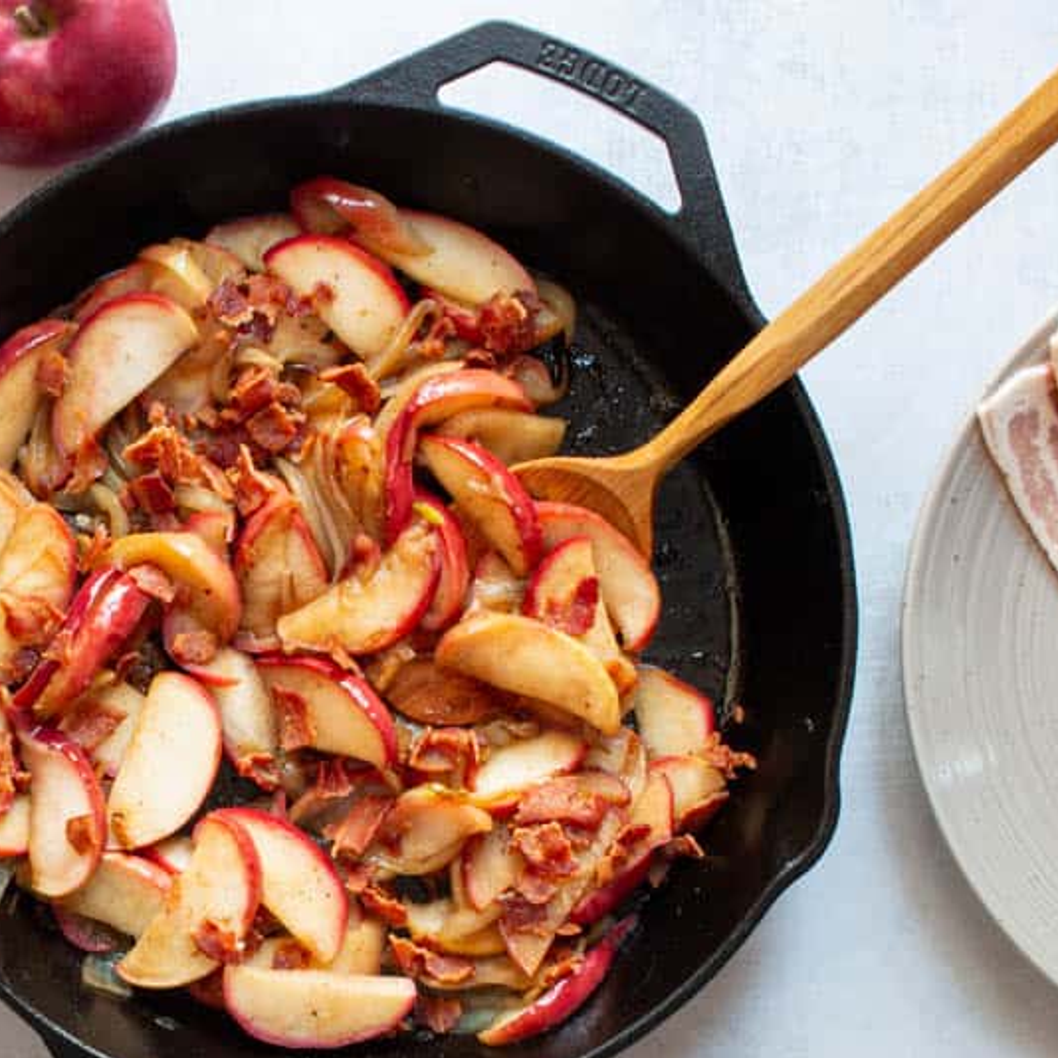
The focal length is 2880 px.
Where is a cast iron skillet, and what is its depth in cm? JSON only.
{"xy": [623, 391], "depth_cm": 90.2}
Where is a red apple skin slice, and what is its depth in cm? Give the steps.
Position in the image: (531, 664)
Edge pixels: (448, 631), (619, 702)
Size in pixels = √((619 − 448)² + (702 − 631)²) = 185 px
True size ≈ 5.4 cm
Depth = focal length × true size / size in pixels = 2880 × 5.4 / 185 = 84.1 cm
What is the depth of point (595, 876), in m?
0.858
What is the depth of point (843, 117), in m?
0.899
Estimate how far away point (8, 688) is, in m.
0.865
